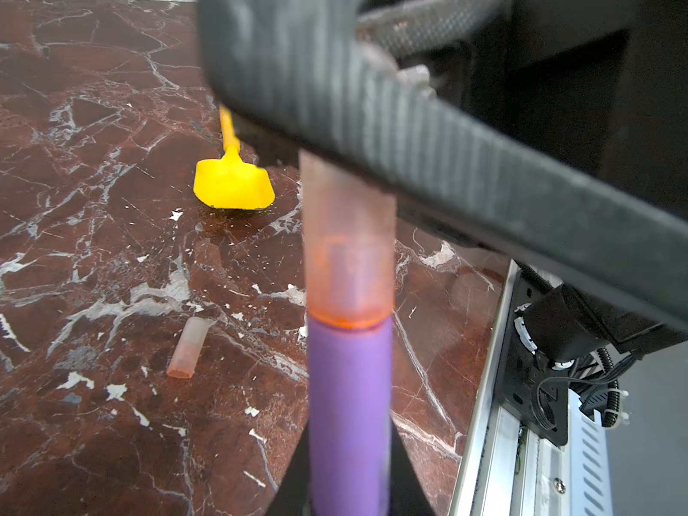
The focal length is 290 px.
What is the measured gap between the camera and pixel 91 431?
0.17 meters

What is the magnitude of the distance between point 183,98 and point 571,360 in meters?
0.53

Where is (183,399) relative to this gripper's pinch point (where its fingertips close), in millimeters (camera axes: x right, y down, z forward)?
(-105, 35, 96)

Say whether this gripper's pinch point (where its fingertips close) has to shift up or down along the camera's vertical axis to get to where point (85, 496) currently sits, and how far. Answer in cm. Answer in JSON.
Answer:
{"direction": "down", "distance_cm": 6.4}

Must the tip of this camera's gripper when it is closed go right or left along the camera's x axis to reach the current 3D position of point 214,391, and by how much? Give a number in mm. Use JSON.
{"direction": "left", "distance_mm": 89}

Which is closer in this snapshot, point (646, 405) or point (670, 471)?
point (670, 471)

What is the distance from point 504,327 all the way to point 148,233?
36.3cm

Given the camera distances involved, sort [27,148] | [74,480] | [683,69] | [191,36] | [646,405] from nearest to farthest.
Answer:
1. [683,69]
2. [74,480]
3. [27,148]
4. [646,405]
5. [191,36]

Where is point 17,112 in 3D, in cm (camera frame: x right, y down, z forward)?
(-30.2, -12.7, 27.7)

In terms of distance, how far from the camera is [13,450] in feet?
0.51

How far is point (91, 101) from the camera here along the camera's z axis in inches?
12.45

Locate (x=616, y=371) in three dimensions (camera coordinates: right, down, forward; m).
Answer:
(0.246, 0.096, 0.254)

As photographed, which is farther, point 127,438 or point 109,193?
point 109,193

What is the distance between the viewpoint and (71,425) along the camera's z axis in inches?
6.57

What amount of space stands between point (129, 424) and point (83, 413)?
0.083 feet

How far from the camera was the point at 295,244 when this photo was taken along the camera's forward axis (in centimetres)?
29.4

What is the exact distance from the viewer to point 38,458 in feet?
0.51

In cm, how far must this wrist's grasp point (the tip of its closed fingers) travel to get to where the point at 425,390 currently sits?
17.7

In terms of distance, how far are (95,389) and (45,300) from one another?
0.07 meters

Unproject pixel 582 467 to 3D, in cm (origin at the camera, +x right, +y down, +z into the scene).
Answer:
(21.0, 17.2, 24.9)

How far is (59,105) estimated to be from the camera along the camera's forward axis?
299 mm

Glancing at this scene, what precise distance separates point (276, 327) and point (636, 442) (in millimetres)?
375

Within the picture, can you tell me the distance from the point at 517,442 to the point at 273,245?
246 millimetres

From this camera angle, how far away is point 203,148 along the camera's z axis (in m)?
0.33

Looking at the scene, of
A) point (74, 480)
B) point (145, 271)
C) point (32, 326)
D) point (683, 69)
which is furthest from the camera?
point (145, 271)

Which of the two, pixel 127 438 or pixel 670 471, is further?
pixel 670 471

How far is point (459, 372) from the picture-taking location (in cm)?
26.9
